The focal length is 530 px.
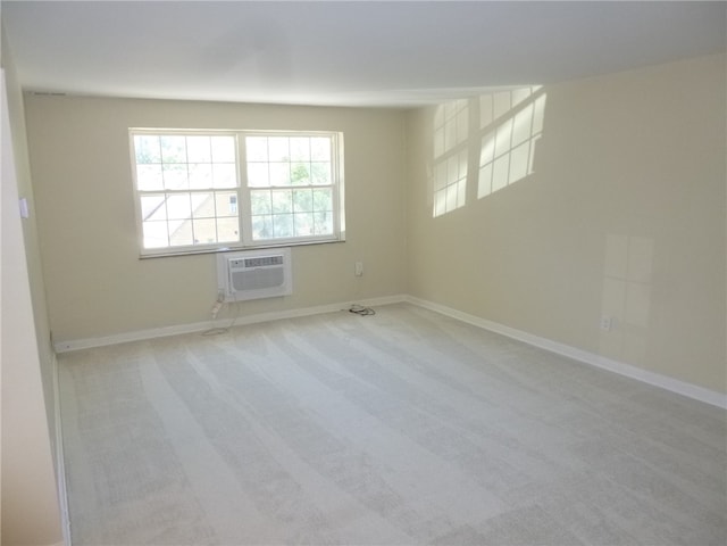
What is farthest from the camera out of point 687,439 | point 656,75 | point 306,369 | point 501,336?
point 501,336

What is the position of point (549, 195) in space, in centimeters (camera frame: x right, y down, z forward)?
(147, -62, 417)

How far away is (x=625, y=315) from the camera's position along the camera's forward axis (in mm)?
3703

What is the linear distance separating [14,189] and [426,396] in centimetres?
256

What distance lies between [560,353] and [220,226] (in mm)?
3291

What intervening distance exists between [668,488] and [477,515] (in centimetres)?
91

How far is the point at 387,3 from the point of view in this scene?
81.7 inches

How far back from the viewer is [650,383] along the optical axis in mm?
3555

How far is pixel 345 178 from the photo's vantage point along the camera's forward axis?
556 cm

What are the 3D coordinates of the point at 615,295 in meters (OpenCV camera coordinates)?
(1.80, 0.16, 3.76)

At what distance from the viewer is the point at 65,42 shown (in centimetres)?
261

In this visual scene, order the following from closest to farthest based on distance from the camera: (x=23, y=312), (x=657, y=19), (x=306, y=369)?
(x=23, y=312) → (x=657, y=19) → (x=306, y=369)

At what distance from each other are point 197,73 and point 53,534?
273 cm

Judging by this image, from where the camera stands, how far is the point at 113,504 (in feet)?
7.67

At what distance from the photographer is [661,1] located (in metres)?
2.10

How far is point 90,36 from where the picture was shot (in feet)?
8.26

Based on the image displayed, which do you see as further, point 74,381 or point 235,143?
point 235,143

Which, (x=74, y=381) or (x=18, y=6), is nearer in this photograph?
(x=18, y=6)

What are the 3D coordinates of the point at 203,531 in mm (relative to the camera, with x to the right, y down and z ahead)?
(-652, 1055, 2145)

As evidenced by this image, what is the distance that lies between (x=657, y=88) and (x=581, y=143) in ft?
2.07

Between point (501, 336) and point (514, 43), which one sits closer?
point (514, 43)

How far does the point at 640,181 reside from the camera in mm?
3518

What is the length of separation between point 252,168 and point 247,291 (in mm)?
1210
